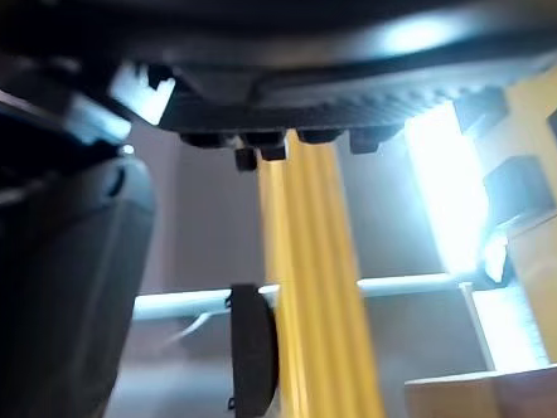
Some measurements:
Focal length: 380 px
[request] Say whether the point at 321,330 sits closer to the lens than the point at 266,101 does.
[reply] Nope
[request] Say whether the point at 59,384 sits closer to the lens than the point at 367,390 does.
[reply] Yep
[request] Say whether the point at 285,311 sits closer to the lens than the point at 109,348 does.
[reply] Nope
